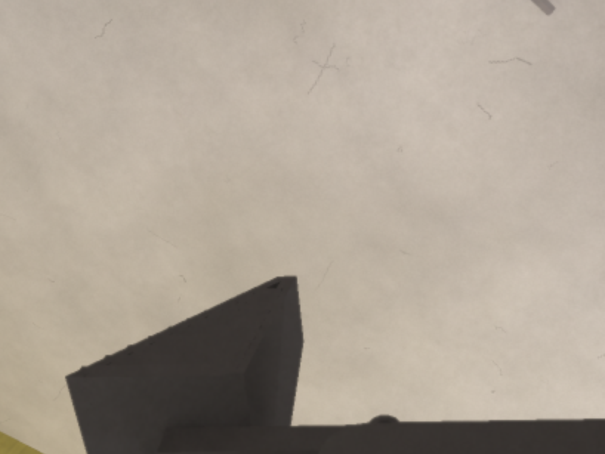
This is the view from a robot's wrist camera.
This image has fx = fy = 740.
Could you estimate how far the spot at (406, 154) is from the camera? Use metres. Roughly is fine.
Close to 0.27 m.

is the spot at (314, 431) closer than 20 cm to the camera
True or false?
True.

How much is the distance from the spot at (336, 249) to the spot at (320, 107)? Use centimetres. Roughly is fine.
approx 7 cm

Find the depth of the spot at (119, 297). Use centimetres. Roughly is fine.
42 cm, roughly.

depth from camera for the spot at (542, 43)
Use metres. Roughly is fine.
Depth: 0.22 m.

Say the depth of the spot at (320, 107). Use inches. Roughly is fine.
Roughly 11 in from the viewpoint.

